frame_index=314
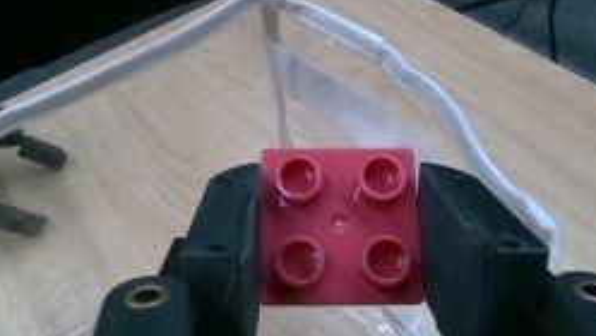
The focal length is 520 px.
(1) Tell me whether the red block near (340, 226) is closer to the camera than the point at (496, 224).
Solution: no
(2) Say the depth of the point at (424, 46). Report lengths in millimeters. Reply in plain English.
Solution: The depth is 556 millimeters.
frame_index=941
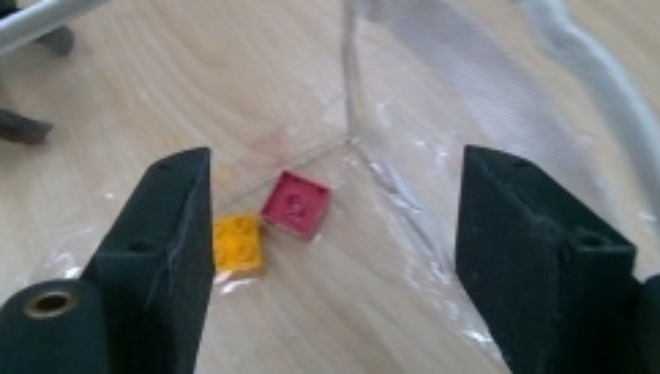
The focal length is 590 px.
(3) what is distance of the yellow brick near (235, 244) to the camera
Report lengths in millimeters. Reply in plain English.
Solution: 325 millimeters or so.
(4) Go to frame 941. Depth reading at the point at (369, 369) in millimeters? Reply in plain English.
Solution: Estimated at 314 millimeters.
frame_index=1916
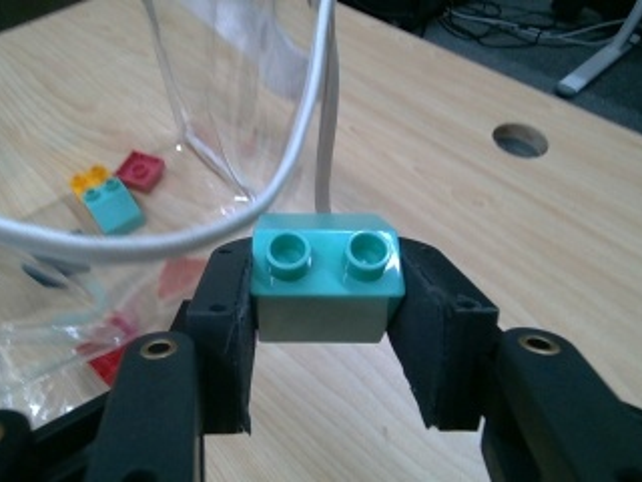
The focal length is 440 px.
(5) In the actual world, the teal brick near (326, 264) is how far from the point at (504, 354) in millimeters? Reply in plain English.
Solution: roughly 37 millimeters
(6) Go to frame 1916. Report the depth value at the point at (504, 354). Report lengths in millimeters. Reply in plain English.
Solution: It's roughly 69 millimeters from the lens.
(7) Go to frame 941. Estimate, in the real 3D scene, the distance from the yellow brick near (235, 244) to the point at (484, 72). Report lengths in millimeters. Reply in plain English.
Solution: About 171 millimeters, straight-line.
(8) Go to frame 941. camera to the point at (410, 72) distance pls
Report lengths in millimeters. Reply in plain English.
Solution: 395 millimeters, roughly.
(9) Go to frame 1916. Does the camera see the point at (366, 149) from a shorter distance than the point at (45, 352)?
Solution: no
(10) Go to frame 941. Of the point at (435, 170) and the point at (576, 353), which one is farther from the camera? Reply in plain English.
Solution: That would be the point at (435, 170).
